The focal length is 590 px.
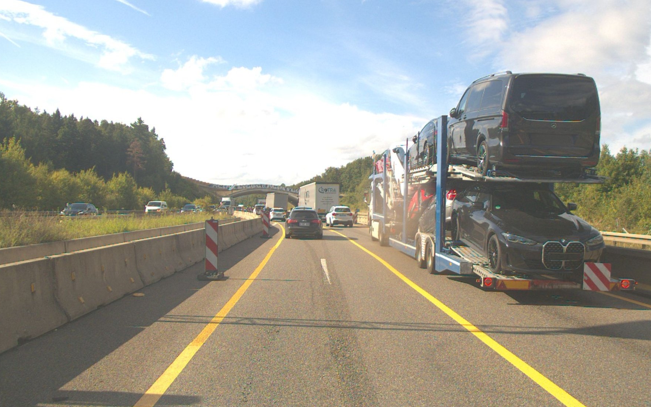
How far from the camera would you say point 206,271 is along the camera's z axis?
12.7 meters

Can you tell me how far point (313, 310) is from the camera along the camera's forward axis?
29.2 feet

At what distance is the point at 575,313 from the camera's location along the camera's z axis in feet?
29.5

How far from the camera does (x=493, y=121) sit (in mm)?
10156

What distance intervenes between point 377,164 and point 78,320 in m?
19.8

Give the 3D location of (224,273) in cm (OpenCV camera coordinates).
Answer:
(-219, 145, 1287)

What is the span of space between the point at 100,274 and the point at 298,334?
11.9 feet

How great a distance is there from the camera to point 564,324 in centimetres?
805

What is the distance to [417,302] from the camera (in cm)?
988

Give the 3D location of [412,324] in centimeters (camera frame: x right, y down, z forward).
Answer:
(116, 153, 791)

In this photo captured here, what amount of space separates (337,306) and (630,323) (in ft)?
13.6

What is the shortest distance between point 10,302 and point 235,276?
6.58 metres

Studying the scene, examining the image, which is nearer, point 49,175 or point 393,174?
point 393,174

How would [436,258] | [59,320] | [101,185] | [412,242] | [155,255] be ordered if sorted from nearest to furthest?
1. [59,320]
2. [155,255]
3. [436,258]
4. [412,242]
5. [101,185]

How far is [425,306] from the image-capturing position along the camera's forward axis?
9351 mm

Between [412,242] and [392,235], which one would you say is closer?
[412,242]

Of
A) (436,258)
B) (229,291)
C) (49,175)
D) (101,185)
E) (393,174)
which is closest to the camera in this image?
(229,291)

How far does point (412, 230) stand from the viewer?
1979 cm

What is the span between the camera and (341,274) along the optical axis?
45.1 feet

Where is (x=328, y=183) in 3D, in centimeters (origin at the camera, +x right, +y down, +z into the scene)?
(32, -203, 6222)

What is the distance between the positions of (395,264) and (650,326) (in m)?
8.63

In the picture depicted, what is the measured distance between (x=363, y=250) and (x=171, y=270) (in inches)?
367

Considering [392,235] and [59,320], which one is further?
[392,235]
